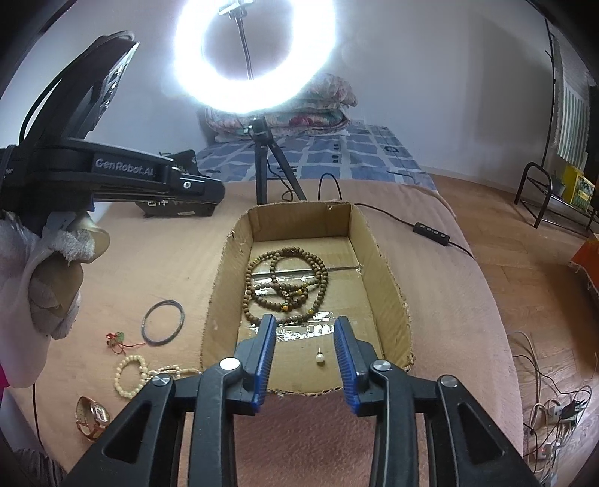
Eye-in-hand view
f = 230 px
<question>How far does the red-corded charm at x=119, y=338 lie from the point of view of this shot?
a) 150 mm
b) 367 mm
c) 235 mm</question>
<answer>c</answer>
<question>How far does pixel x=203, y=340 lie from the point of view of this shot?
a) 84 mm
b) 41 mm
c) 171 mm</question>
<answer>c</answer>
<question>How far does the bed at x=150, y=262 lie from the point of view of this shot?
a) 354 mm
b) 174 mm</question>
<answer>a</answer>
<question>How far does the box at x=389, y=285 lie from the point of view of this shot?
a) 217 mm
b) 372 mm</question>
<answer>a</answer>
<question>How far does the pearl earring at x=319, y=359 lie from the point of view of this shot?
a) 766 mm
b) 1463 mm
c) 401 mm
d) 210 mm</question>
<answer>d</answer>
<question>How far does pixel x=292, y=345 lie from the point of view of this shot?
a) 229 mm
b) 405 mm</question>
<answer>a</answer>
